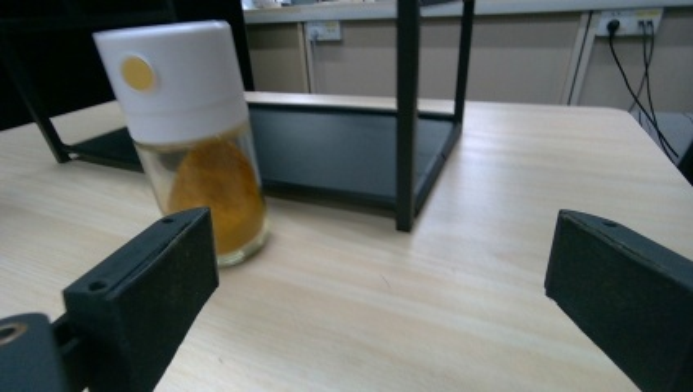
Looking at this photo, what's the depth of the spot at (546, 61)? Give it in centimetres.
About 134.5 cm.
Relative to the camera, is the spot at (649, 219) nearer than the spot at (159, 38)?
No.
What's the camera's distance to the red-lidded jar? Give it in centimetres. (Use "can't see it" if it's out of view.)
can't see it
Give the pixel coordinates of the jar. (Use "can't see it" if it's out of view.)
(192, 139)
